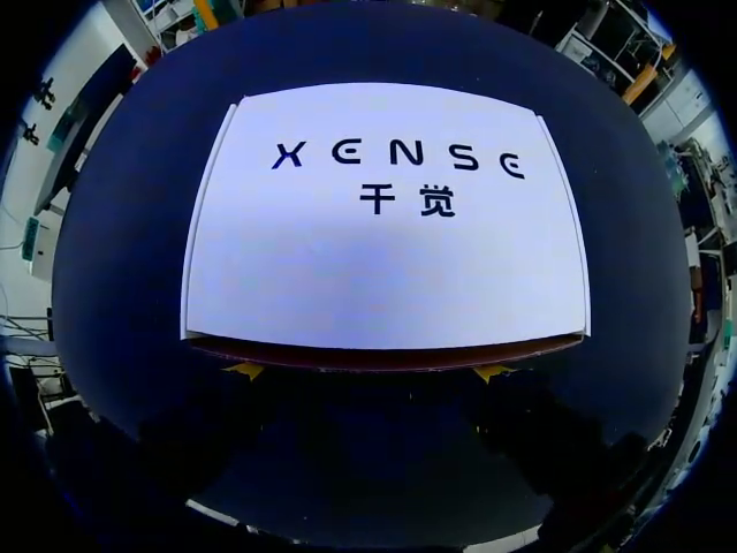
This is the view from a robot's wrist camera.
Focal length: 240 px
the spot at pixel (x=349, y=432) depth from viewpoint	11cm
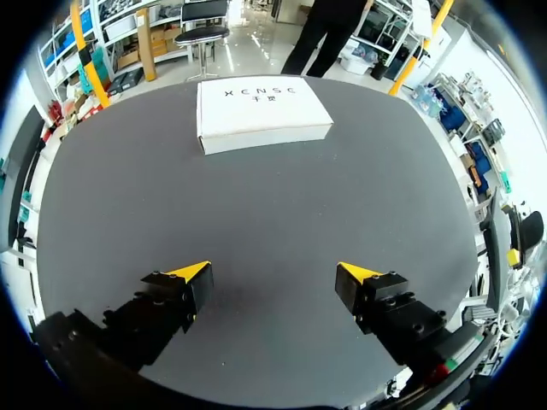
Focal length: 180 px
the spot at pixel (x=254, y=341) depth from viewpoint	16cm
